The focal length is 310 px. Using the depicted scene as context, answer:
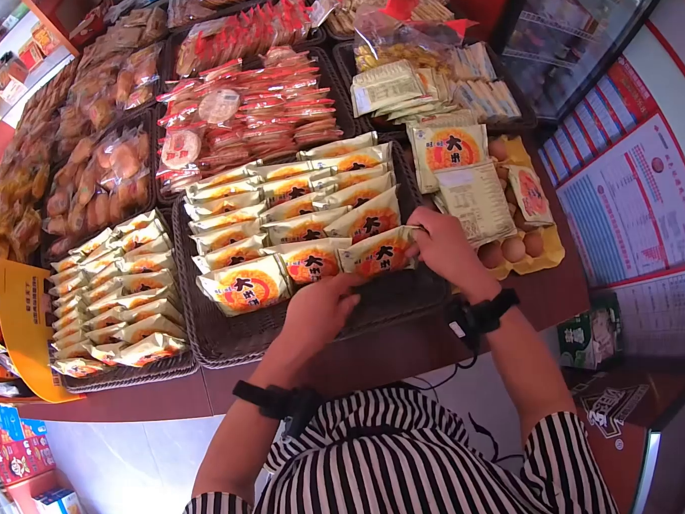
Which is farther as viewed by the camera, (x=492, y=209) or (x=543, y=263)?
(x=543, y=263)

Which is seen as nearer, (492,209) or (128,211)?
(492,209)

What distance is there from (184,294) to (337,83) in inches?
18.60

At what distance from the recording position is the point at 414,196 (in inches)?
18.10

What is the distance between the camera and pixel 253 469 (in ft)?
0.87

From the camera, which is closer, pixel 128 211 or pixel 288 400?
pixel 288 400

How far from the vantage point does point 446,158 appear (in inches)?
17.74

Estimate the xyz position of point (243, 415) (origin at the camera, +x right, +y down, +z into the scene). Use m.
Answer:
(-0.104, 0.167, 0.282)

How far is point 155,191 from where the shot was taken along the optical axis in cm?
49.6

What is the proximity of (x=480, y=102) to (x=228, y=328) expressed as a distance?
658mm

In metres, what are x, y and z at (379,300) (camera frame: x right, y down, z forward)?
(0.057, 0.067, 0.471)

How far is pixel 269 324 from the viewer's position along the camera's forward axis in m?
0.48

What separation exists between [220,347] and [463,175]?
0.46m

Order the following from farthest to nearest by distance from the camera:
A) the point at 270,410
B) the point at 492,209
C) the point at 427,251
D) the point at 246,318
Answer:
the point at 246,318, the point at 492,209, the point at 427,251, the point at 270,410

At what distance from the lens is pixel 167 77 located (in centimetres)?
56.7

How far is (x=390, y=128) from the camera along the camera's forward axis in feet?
1.68

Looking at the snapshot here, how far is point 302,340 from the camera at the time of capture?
1.082ft

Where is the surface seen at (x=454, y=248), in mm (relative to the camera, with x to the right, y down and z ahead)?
(137, -11, 362)

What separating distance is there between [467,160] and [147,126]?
2.099 feet

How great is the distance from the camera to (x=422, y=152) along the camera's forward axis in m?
0.45

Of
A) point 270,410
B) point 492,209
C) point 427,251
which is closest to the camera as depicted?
point 270,410

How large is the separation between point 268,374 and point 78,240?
570 mm

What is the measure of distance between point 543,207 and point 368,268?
0.37m
